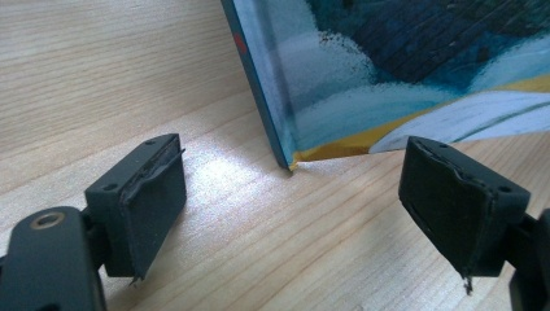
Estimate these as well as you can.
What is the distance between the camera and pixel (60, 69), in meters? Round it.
Pixel (60, 69) sits about 0.11 m away.

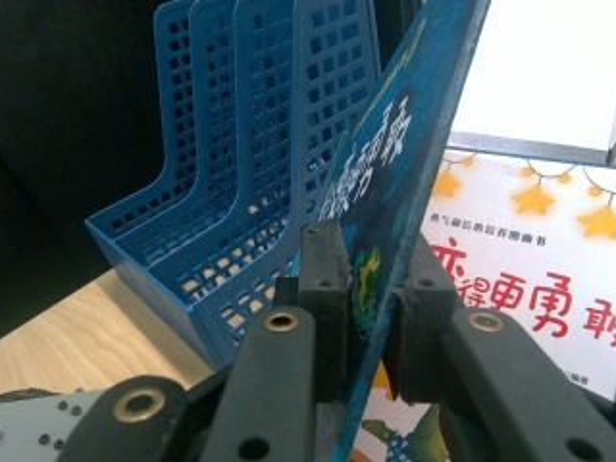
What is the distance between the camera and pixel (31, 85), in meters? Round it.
Pixel (31, 85) sits about 1.04 m away.

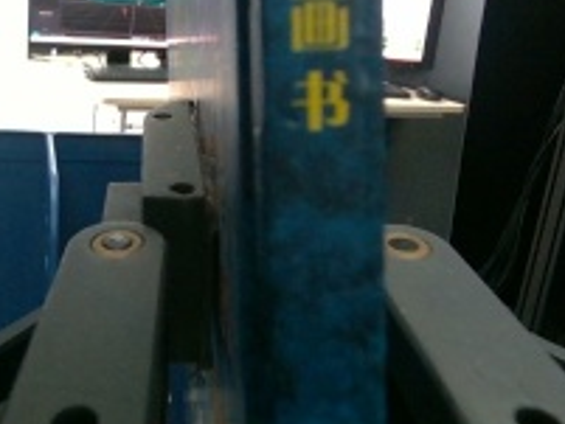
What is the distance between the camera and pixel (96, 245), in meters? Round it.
Pixel (96, 245) sits about 0.08 m away.

